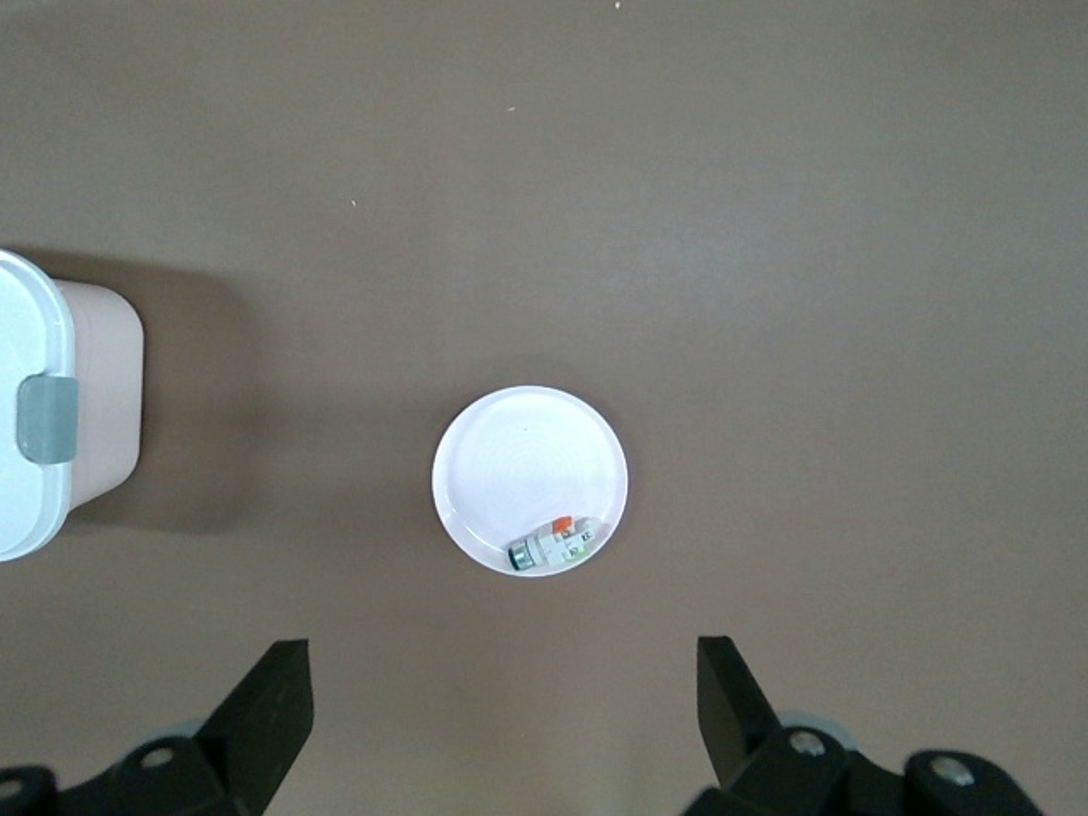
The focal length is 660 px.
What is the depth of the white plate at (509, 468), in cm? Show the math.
Real size ≈ 18.5 cm
Edges: (432, 481), (628, 481)
Apparent size = 628 - 432 = 196 px
Distance from the camera = focal length × real size / apparent size = 660 × 18.5 / 196 = 62.3 cm
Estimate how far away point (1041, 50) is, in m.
0.574
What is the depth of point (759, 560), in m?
0.642
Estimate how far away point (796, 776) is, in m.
0.097
